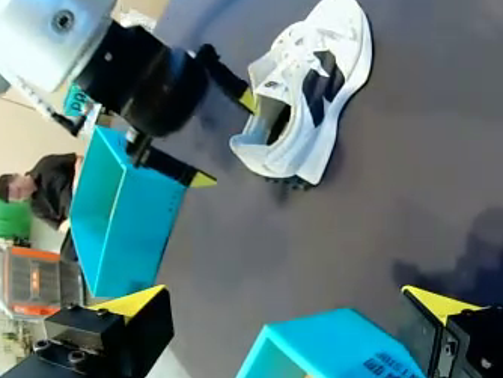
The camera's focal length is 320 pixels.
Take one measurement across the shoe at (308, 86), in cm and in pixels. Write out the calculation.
Physical size ≈ 13.1 cm
Edge pixels: (254, 62), (346, 104)
Size in pixels = √((346 − 254)² + (104 − 62)²) = 101 px
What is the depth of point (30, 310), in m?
2.463
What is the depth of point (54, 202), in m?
1.705
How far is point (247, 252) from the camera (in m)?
0.484
